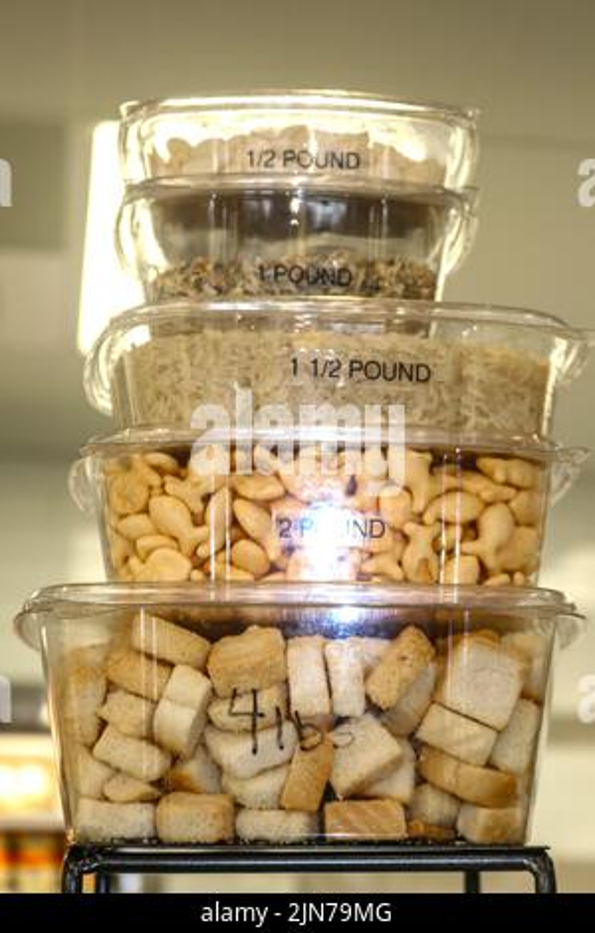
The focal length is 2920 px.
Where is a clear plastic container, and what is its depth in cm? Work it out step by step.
Pixel: (298, 711)
Endpoints: (52, 711), (544, 711)
Span in the image = 544 - 52 = 492 px
Real span ~ 17.5 cm
Depth = focal length * real span / span in the image = 2920 * 17.5 / 492 = 103.9 cm
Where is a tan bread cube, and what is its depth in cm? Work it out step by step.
Pixel: (467, 779)
Endpoints: (419, 761), (514, 797)
Span in the image = sqrt((514 - 419)**2 + (797 - 761)**2) = 102 px
Real span ~ 3.6 cm
Depth = focal length * real span / span in the image = 2920 * 3.6 / 102 = 103.1 cm
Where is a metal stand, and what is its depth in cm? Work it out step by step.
Pixel: (304, 860)
Endpoints: (66, 864), (550, 860)
Span in the image = sqrt((550 - 66)**2 + (864 - 860)**2) = 484 px
Real span ~ 17.1 cm
Depth = focal length * real span / span in the image = 2920 * 17.1 / 484 = 103.2 cm
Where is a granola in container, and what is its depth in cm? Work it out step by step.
Pixel: (292, 239)
Endpoints: (118, 235), (471, 239)
Span in the image = sqrt((471 - 118)**2 + (239 - 235)**2) = 353 px
Real span ~ 13.3 cm
Depth = focal length * real span / span in the image = 2920 * 13.3 / 353 = 110.0 cm
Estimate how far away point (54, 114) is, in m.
1.19
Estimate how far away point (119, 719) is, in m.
1.04
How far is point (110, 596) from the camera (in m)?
1.05
